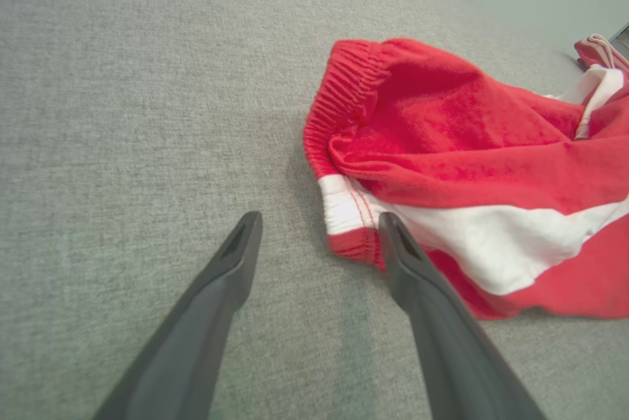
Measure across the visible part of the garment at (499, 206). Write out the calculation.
Real size ≈ 10.0 cm
Endpoints: (497, 82), (501, 319)
Size in the image = √((501 - 497)² + (319 - 82)²) = 237 px
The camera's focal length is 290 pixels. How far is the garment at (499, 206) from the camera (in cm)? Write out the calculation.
Depth = focal length · real size / size in the image = 290 · 10.0 / 237 = 12.2 cm
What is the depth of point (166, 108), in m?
0.118
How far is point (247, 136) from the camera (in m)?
0.125
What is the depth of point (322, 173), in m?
0.113
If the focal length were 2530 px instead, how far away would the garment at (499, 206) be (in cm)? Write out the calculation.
Depth = focal length · real size / size in the image = 2530 · 10.0 / 237 = 106.8 cm
